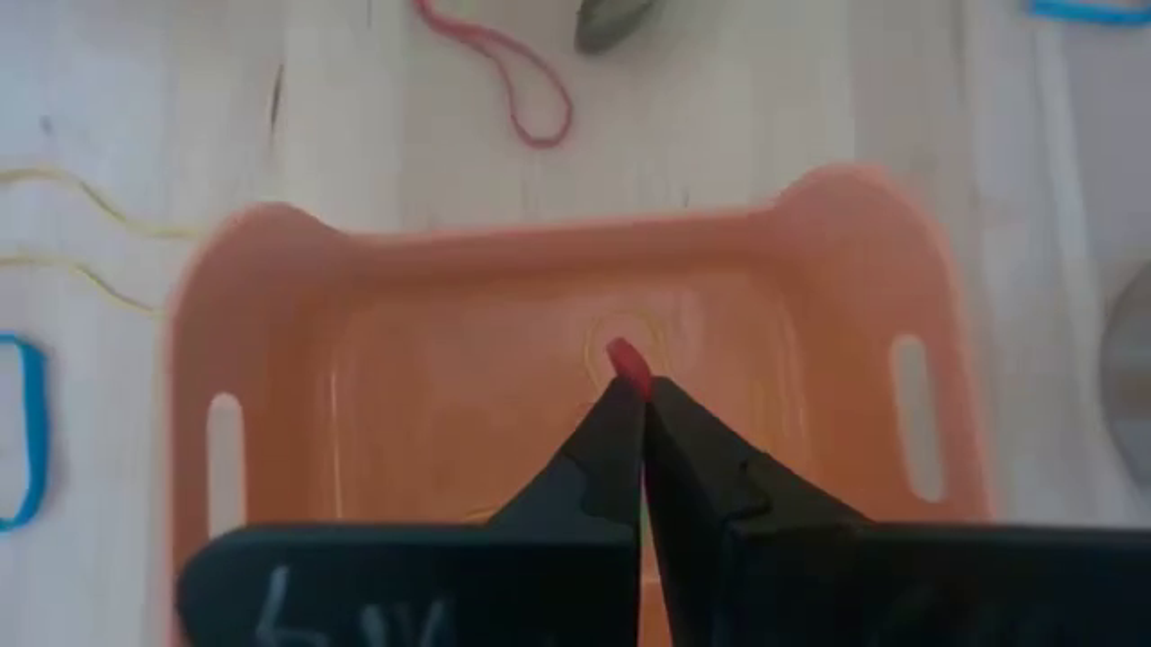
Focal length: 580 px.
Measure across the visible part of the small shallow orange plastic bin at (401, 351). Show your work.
Real size ≈ 20.6 cm
Edges: (170, 392), (961, 339)
Size in pixels = √((961 - 170)² + (392 - 339)²) = 793 px
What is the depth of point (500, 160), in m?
0.238
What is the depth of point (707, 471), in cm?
7.1
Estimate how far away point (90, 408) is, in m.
0.213
